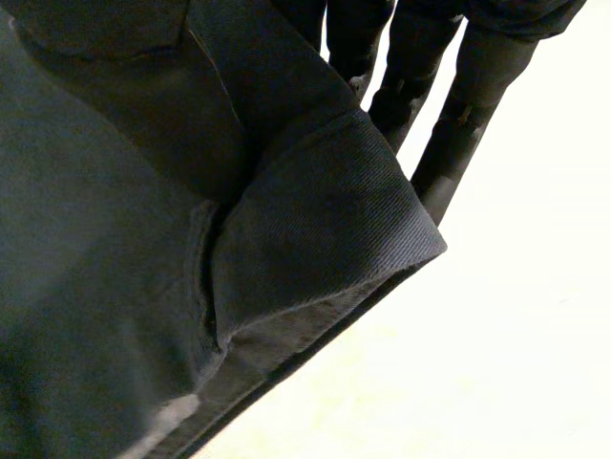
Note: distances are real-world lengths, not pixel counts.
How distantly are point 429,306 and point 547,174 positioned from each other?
1.130 feet

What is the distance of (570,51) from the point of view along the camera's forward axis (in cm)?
77.6

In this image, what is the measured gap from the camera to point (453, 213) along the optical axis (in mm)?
703

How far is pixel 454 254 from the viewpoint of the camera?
680 millimetres

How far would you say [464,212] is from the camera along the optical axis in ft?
2.299

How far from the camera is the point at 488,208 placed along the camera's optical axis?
0.699 m

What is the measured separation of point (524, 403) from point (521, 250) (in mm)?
255

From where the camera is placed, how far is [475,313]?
64.7 centimetres

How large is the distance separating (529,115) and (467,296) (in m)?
0.389

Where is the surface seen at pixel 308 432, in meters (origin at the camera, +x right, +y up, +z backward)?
(0.011, -0.338, -0.614)

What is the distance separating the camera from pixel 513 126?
0.741 meters

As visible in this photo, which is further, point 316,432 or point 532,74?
point 532,74

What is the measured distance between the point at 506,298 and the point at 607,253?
20.0 centimetres

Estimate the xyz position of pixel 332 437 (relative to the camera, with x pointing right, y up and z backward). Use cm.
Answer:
(5.0, -34.4, -60.9)

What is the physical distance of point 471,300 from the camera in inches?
25.74

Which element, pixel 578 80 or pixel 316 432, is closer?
pixel 316 432

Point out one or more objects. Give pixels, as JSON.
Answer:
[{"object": "garment", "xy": [142, 239]}]
